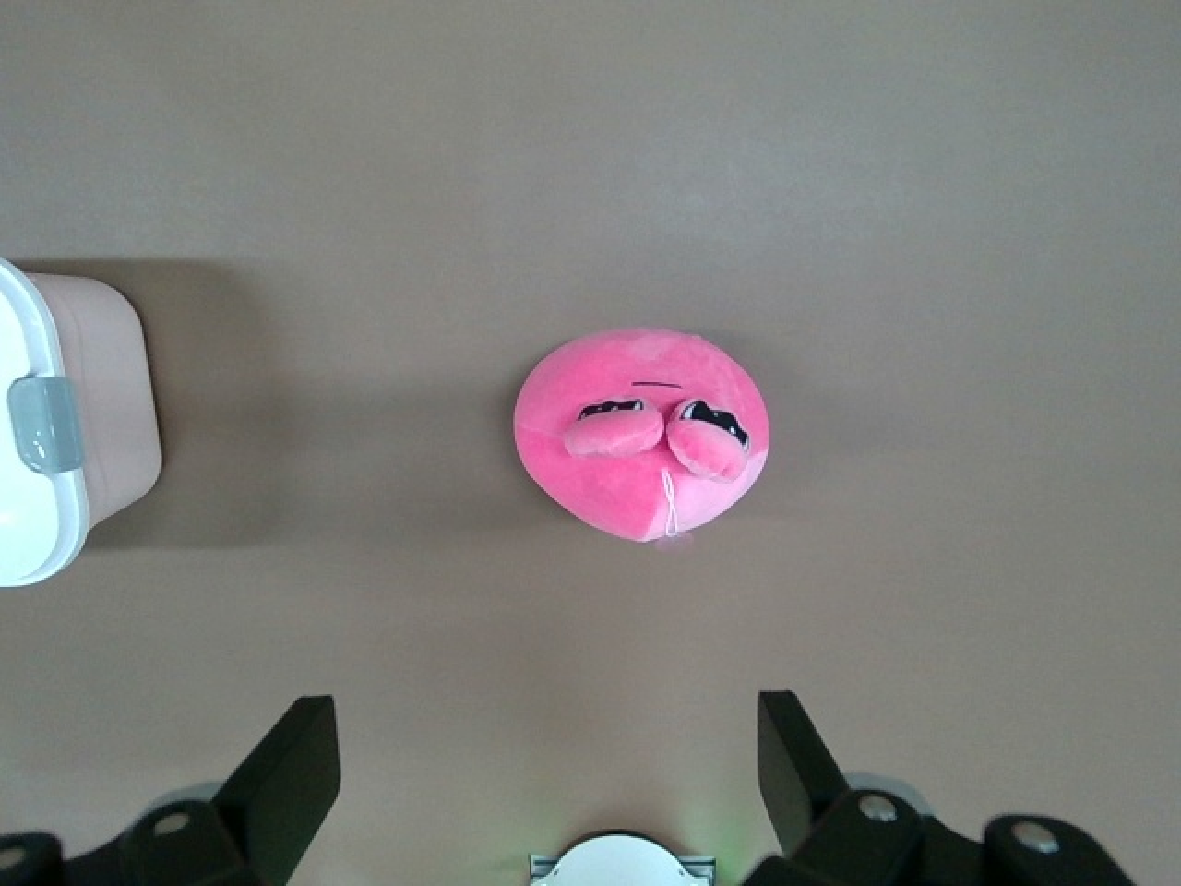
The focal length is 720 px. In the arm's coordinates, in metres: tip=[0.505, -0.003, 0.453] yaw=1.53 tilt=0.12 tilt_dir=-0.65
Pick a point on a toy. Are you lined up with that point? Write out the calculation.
Toy: at (641, 429)
Where the gripper would land: (604, 447)
Error right in the image: about 0.022 m
Error up in the image: about 0.011 m
Image right, in the arm's axes = (cos(yaw), sin(yaw)) = (cos(1.53), sin(1.53)) = (0.041, 0.999)
Image up, in the arm's axes = (-sin(yaw), cos(yaw)) = (-0.999, 0.041)
Move = error right * image right + error up * image up = 0.022 * (0.041, 0.999) + 0.011 * (-0.999, 0.041) = (-0.010, 0.022) m
Target = tip + move = (0.505, -0.003) + (-0.010, 0.022) = (0.495, 0.019) m
Length of the move = sqrt((-0.010)^2 + 0.022^2) = 0.024 m
Lined up (within 0.02 m)? 0.024 >= 0.02, so no
